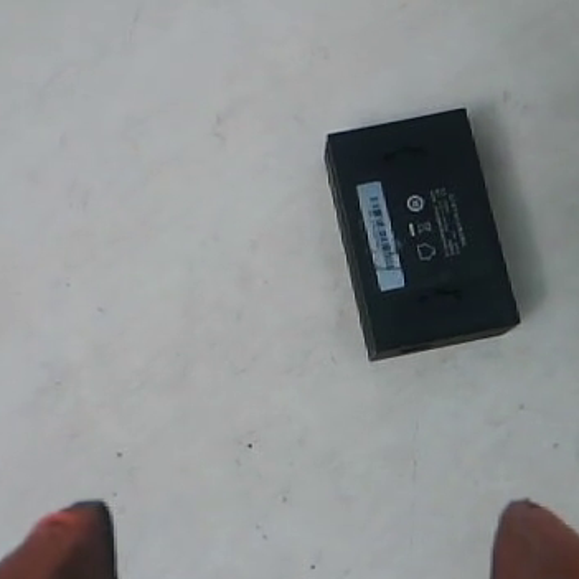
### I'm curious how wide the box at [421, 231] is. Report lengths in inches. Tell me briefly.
The width of the box at [421, 231] is 2.1 inches.

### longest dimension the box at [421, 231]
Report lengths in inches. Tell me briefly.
The object referred to as the box at [421, 231] is roughly 3.3 inches long.

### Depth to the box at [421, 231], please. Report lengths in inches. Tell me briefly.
Along the camera's viewing axis, the box at [421, 231] is 11.4 inches out.

